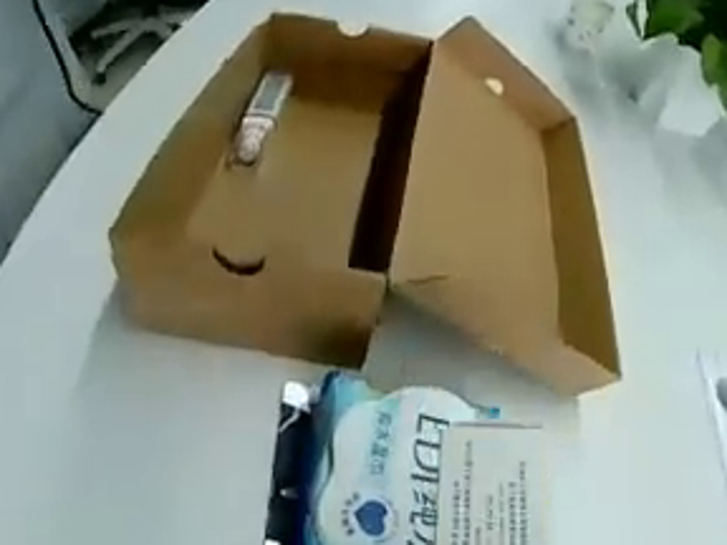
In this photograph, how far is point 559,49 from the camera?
716 mm

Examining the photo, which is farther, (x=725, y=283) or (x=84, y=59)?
(x=84, y=59)

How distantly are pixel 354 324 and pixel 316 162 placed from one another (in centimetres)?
20.1

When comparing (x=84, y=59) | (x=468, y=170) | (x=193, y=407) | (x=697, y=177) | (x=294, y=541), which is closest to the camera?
(x=294, y=541)

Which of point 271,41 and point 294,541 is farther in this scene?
point 271,41

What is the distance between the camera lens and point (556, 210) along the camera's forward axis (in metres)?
0.430

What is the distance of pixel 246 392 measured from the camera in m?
0.310

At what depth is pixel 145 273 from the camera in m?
0.280

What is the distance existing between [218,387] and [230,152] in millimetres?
213

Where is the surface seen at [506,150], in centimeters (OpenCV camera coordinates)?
(11.7, -10.7, 43.8)

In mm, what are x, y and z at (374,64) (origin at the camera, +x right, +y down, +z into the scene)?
(2, -193, 471)

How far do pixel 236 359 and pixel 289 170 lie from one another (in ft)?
0.577

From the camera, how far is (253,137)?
16.68 inches

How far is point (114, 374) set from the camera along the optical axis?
305 mm

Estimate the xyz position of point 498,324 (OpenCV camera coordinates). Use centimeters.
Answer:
(7.0, 2.7, 26.9)

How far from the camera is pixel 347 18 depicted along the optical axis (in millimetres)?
650

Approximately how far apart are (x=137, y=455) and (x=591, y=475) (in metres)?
0.280

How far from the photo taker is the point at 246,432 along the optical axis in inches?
11.56

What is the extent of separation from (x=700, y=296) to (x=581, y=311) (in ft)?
0.575

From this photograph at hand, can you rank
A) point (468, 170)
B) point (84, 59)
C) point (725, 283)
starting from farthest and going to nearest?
point (84, 59)
point (725, 283)
point (468, 170)

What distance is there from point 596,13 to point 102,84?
5.840 feet

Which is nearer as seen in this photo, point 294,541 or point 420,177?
point 294,541

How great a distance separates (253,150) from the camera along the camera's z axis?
42.1 cm
